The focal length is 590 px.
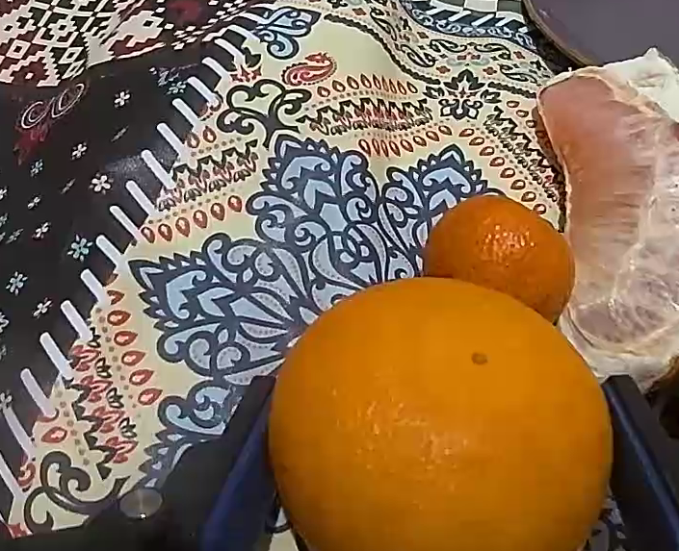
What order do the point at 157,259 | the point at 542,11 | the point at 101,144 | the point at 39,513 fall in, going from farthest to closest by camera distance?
1. the point at 542,11
2. the point at 101,144
3. the point at 157,259
4. the point at 39,513

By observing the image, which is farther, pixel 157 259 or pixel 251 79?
pixel 251 79

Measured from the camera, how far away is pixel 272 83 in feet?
0.569

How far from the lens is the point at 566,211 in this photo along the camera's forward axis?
0.528 feet

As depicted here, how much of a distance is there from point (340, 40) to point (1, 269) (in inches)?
5.07

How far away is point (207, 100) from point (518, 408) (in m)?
0.127

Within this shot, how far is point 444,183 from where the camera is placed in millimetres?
173

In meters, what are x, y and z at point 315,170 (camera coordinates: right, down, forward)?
(-0.007, -0.028, 0.159)

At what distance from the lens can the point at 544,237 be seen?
0.128m

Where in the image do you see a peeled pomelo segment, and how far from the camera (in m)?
[647,233], 0.142 m

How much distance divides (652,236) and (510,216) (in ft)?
0.149

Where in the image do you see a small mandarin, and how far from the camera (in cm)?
(500, 252), 12.5 cm

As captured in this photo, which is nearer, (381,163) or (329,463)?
(329,463)

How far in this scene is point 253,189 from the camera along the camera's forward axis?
154 mm

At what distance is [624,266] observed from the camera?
0.458 feet

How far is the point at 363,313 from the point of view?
102 mm

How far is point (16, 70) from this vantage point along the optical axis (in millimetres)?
223

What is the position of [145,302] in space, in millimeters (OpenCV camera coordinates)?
(-46, 7, 134)
